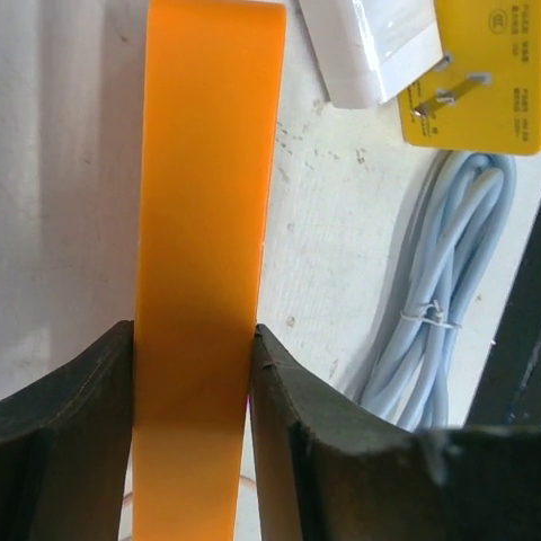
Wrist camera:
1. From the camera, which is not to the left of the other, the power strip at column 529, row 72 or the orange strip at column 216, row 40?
the power strip
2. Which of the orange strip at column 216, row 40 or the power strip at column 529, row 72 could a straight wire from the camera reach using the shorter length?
the orange strip
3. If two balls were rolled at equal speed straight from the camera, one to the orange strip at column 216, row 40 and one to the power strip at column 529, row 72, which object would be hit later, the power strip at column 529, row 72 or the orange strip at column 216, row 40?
the power strip
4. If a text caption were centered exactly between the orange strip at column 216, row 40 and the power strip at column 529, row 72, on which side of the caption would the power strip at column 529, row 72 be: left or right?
right
